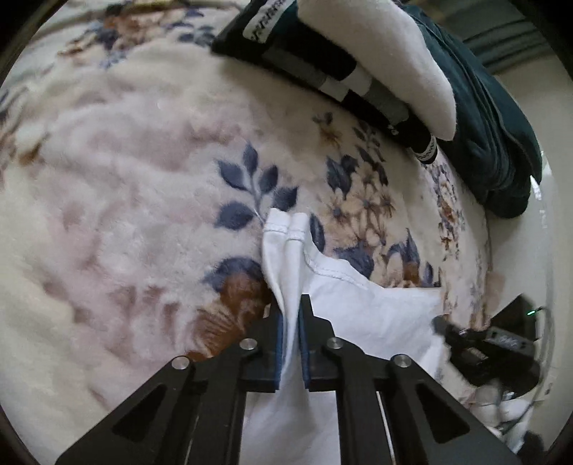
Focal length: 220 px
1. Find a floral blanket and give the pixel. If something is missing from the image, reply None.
(x=125, y=186)
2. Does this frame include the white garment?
Yes
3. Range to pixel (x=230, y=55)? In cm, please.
Roughly 15.4 cm
